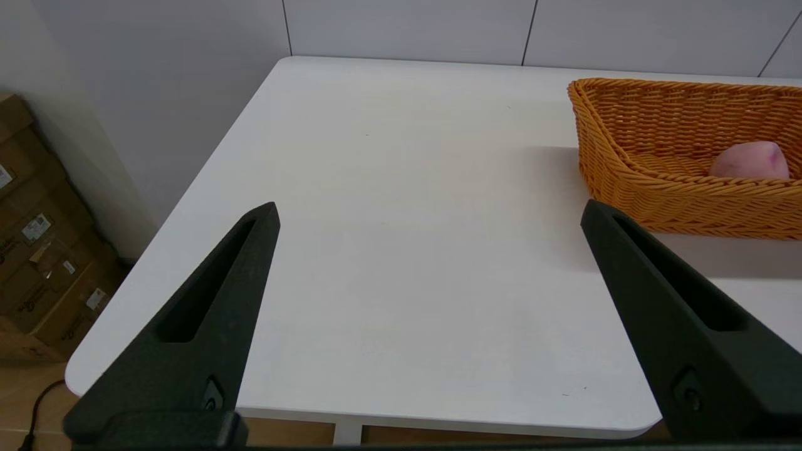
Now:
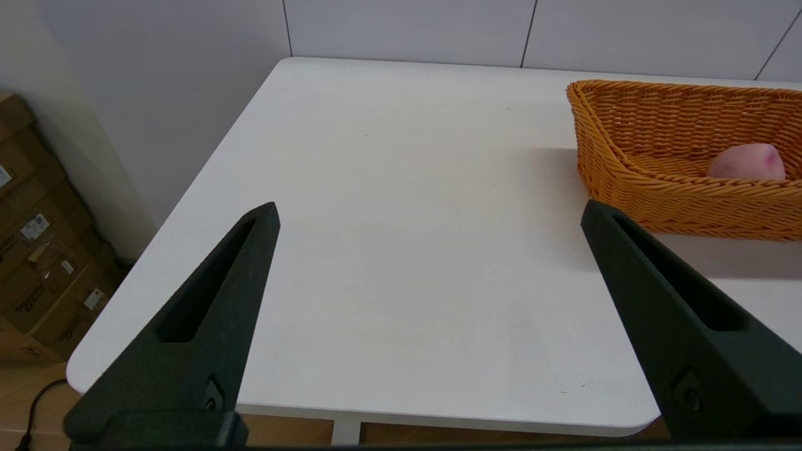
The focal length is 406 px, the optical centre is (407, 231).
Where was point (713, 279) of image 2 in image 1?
[713, 279]
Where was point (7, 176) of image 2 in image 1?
[8, 177]
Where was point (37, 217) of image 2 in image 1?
[39, 217]
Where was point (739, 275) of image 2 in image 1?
[741, 275]
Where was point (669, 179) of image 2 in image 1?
[672, 179]
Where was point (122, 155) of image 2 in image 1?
[122, 155]
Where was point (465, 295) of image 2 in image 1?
[466, 296]
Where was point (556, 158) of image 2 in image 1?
[557, 157]
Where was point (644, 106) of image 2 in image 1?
[646, 104]
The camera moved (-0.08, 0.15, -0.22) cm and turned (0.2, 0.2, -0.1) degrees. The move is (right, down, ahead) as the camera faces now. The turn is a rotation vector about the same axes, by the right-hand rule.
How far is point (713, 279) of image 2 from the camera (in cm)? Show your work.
Same point in image 1: (713, 279)
Lens distortion: small
Corrected for the turn = (713, 279) rotated by (-0.2, -0.2, 0.1) degrees = (711, 281)
Shift in x = 711 - 713 = -2 px, too small to triangulate
Estimated depth: about 36.8 cm
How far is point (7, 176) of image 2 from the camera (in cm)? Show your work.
Same point in image 1: (8, 177)
Lens distortion: small
Corrected for the turn = (8, 177) rotated by (-0.2, -0.2, 0.1) degrees = (5, 178)
Shift in x = 5 - 7 = -2 px, too small to triangulate
Estimated depth: about 85.2 cm
